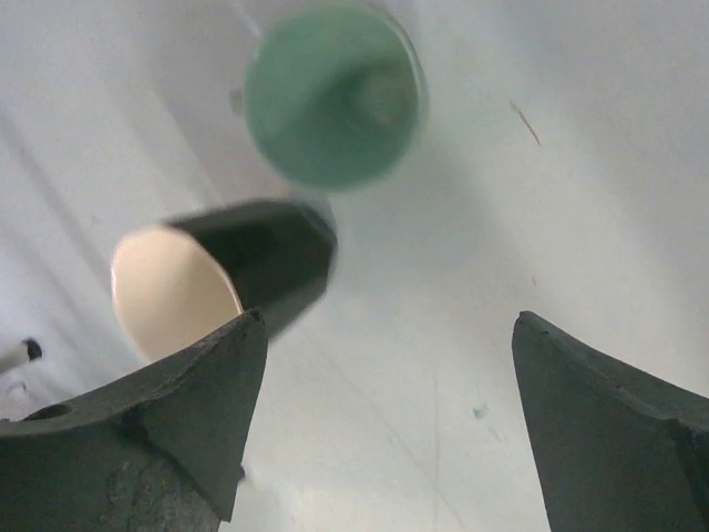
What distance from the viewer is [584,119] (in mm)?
228

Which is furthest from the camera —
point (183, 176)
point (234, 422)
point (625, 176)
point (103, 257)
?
point (103, 257)

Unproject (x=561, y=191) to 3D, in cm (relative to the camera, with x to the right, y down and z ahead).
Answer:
(10.9, -3.9, 24.3)

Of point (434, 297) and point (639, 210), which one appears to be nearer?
point (639, 210)

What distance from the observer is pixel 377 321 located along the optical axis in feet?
1.049

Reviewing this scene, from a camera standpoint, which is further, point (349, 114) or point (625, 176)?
point (349, 114)

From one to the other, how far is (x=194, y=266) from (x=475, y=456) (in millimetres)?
219

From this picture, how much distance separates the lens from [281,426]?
391 millimetres

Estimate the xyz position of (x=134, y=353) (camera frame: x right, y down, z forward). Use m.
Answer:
(-0.199, 0.079, 0.451)

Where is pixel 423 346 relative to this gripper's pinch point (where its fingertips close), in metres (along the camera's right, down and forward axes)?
(0.035, 0.035, 0.160)

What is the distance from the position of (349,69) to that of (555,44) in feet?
0.345

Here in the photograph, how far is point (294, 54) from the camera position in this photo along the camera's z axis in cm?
24.0

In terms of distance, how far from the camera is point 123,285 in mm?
251

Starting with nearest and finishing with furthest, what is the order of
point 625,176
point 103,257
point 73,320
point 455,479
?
point 625,176, point 455,479, point 103,257, point 73,320

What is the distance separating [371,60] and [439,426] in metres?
0.234

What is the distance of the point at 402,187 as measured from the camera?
0.284 metres

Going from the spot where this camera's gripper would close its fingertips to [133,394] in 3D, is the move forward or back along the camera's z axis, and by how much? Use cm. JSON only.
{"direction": "back", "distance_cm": 6.2}

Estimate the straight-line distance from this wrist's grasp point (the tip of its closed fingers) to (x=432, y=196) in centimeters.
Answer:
14.4

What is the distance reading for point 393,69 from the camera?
25.6 centimetres

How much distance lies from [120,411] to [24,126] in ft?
1.460

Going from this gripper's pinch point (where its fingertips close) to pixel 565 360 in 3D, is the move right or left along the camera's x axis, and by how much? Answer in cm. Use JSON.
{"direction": "right", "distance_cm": 3.5}

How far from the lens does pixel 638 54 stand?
21.0cm

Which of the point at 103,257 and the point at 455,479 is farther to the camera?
the point at 103,257

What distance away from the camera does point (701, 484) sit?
5.6cm

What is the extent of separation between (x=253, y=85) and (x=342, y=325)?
0.541ft

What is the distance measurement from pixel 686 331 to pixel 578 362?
0.614 ft

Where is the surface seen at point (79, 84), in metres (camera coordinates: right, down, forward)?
(-0.210, -0.139, 0.381)
